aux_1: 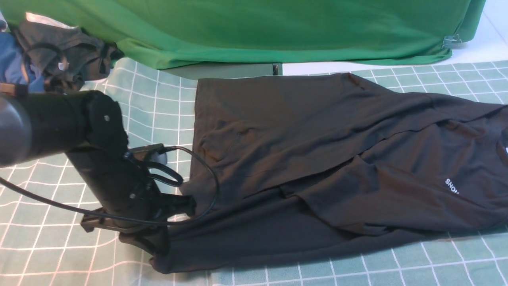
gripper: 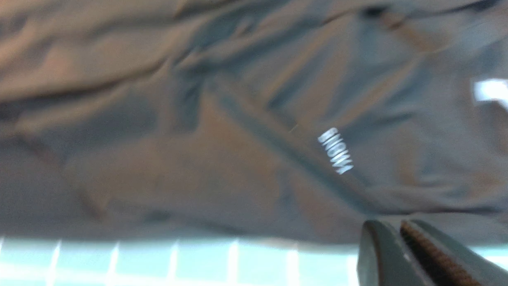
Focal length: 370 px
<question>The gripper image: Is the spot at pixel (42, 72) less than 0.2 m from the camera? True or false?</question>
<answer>False.</answer>
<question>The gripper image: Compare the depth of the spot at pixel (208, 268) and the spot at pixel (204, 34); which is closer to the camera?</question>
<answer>The spot at pixel (208, 268).</answer>
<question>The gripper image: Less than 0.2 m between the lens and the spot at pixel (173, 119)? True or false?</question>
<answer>False.</answer>
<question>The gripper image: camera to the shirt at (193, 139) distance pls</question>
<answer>0.337 m.</answer>
